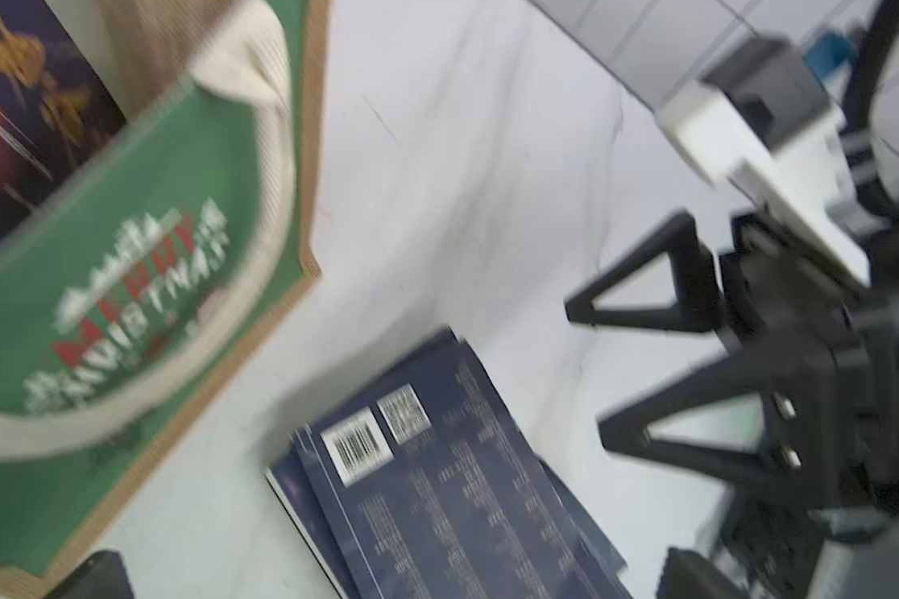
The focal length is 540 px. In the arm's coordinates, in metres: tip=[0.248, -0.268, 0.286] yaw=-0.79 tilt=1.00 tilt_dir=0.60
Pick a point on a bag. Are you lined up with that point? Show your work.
Bag: pixel (69, 349)
Spot straight below the gripper: (264, 585)
Error right in the image ≈ -0.088 m
Error up in the image ≈ 0.067 m
Image right, in the arm's axes = (cos(yaw), sin(yaw)) = (cos(-0.79), sin(-0.79)) = (0.704, -0.710)
Image up, in the arm's axes = (-sin(yaw), cos(yaw)) = (0.710, 0.704)
Move = error right · image right + error up · image up = -0.088 · (0.704, -0.710) + 0.067 · (0.710, 0.704) = (-0.014, 0.110) m
Goal = tip + move = (0.248, -0.268) + (-0.014, 0.110) = (0.234, -0.158) m
Length of the move = √((-0.014)² + 0.110²) = 0.111 m
Lined up (within 0.02 m)? 0.111 ≥ 0.02, so no
